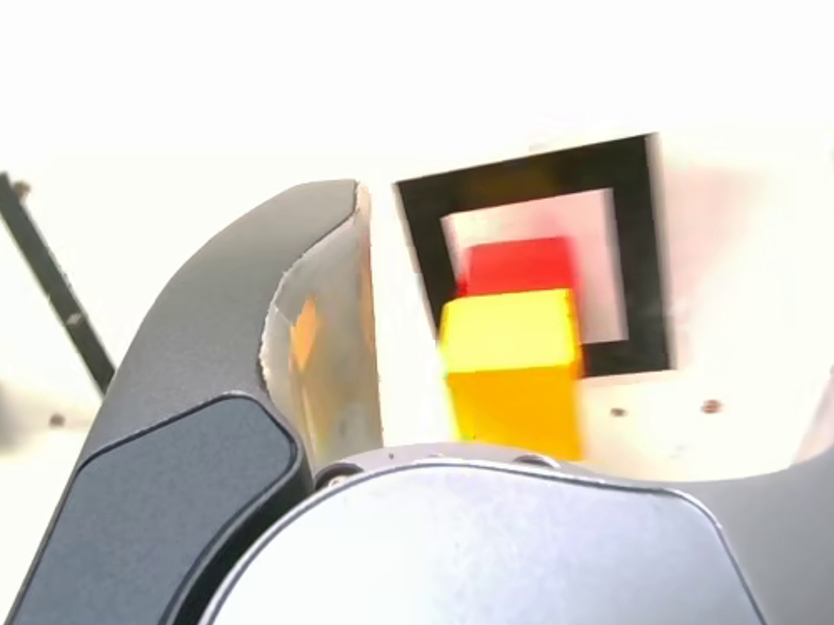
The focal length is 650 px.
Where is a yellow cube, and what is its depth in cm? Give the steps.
Location: (511, 345)
Endpoints: (446, 375), (579, 375)
Size in the image = 579 - 446 = 133 px
Actual size ≈ 4.0 cm
Depth = focal length * actual size / size in the image = 650 * 4.0 / 133 = 19.5 cm
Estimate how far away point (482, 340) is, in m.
0.21
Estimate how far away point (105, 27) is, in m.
0.25
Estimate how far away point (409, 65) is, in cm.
23.7
